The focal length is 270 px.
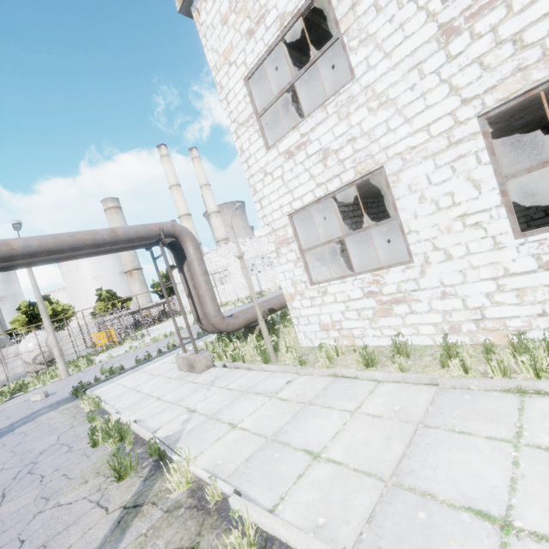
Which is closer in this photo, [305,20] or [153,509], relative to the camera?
[153,509]

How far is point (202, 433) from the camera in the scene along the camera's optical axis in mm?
5262

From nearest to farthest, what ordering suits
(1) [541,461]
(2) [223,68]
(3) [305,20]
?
(1) [541,461]
(2) [223,68]
(3) [305,20]

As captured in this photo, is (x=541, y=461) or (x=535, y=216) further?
(x=535, y=216)

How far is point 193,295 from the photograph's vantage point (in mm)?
10797

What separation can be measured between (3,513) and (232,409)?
13.6 feet

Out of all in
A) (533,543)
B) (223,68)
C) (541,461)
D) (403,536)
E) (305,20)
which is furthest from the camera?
(305,20)

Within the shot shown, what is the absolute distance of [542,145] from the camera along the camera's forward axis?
1039 centimetres

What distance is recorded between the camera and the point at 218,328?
1027 cm

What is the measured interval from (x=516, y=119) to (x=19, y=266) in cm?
1434

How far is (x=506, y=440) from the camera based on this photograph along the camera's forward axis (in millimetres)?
3000

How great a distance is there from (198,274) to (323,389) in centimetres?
636

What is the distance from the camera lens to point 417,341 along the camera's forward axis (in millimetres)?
6043

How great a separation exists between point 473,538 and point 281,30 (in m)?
9.13

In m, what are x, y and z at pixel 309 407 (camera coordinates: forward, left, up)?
(4.97, -0.63, -2.40)

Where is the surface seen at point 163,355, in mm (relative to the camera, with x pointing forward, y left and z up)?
(14930, 6042, -4409)

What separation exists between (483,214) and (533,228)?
30.9 feet

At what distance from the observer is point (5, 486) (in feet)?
18.8

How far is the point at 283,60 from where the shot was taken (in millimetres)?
10719

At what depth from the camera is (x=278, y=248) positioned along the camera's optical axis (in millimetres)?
8289

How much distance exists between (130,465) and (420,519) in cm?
451

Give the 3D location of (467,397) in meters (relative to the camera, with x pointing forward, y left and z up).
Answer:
(3.88, -2.72, -1.74)

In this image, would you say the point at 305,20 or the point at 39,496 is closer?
the point at 39,496
